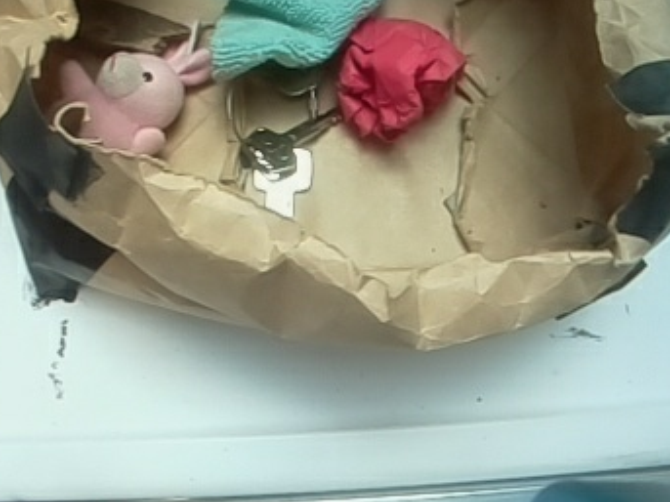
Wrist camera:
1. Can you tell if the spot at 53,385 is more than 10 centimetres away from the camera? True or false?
true
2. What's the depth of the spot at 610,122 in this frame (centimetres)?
About 29.7 centimetres.
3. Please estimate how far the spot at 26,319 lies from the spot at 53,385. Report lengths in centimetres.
Around 3.3 centimetres, point to point.
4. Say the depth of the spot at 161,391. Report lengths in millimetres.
About 277 millimetres.
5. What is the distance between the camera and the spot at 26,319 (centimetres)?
Approximately 27.7 centimetres.
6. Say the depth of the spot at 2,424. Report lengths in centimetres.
26.7 centimetres from the camera.
